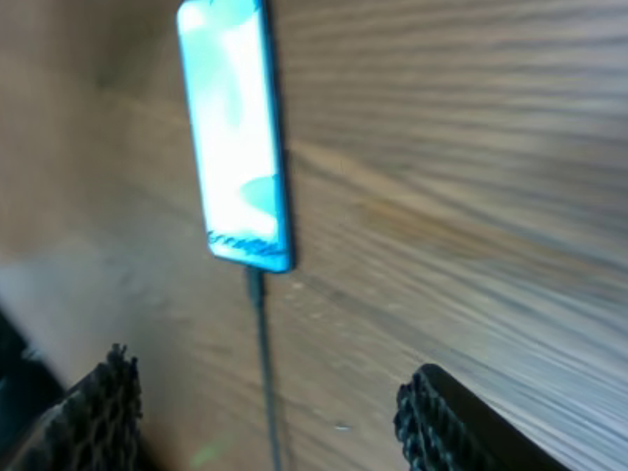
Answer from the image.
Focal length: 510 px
Prompt: Lateral offset, tool tip to the phone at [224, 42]?
Response: It comes to 0.034 meters left.

Prompt: With 0.3 meters more along my pointing direction, would I still be short of the phone? (yes/no)
Response: No.

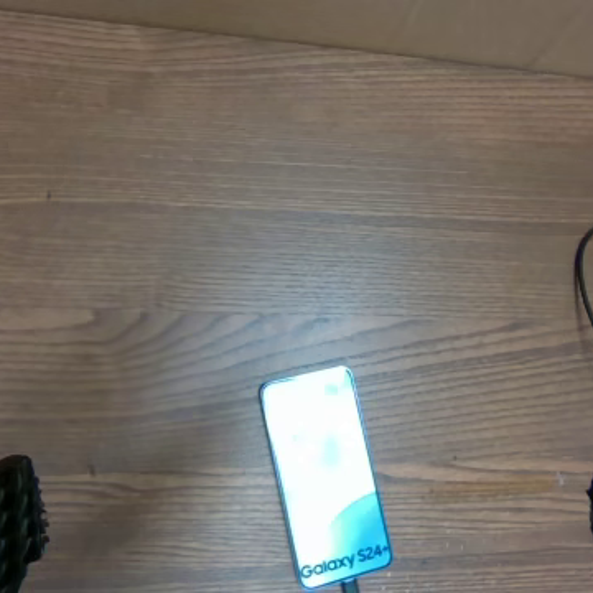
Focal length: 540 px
Prompt: Lateral offset, tool tip to the phone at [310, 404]?
Response: It comes to 0.009 meters right.

Prompt: With 0.2 meters more along my pointing direction, would I still be short of the phone? (yes/no)
Response: Yes.

